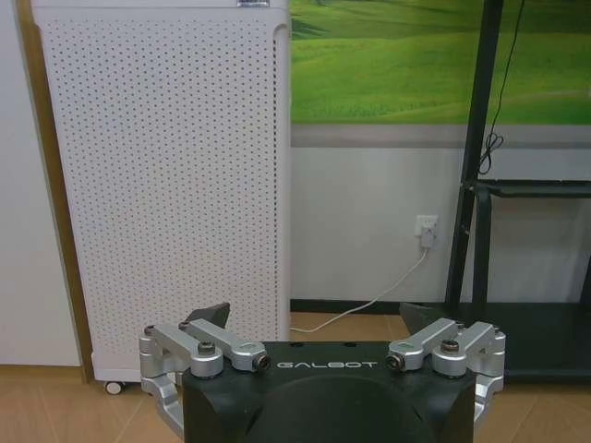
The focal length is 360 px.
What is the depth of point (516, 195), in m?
1.078
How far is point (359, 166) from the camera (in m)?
1.382
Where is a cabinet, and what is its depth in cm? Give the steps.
Pixel: (167, 176)
Endpoints: (66, 190), (287, 190)
Span in the image = 287 - 66 = 221 px
True span ~ 55.5 cm
Depth = focal length * true span / span in the image = 360 * 55.5 / 221 = 90.4 cm
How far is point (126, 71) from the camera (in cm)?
81.8
